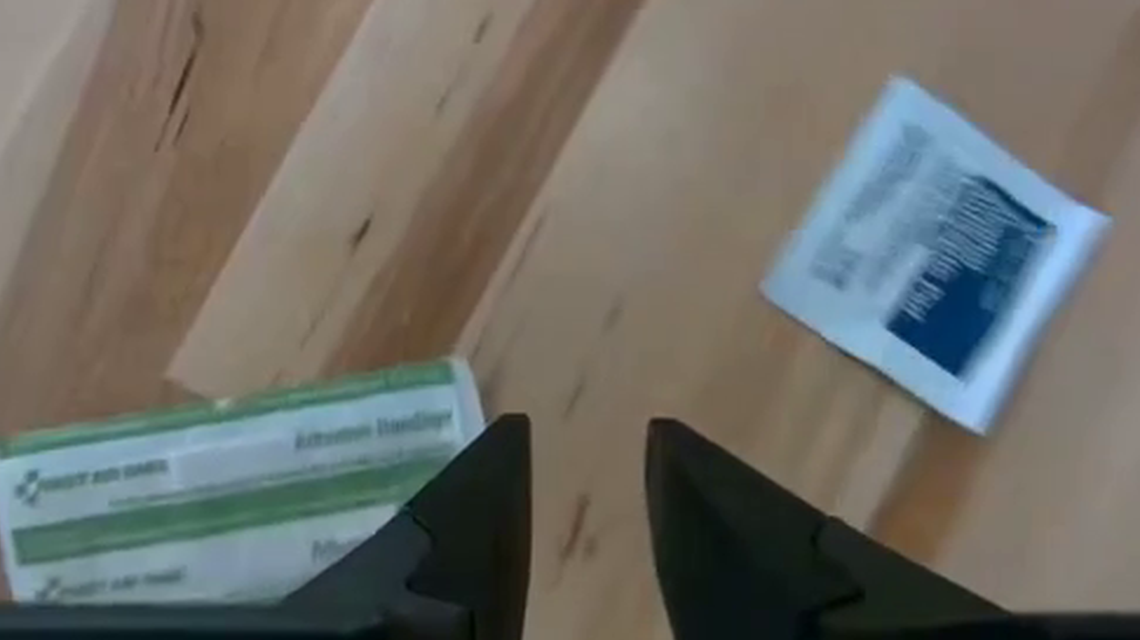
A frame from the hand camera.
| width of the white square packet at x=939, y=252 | 6 cm |
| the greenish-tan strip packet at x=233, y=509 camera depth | 14 cm |
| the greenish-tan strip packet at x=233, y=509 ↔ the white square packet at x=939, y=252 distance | 15 cm |
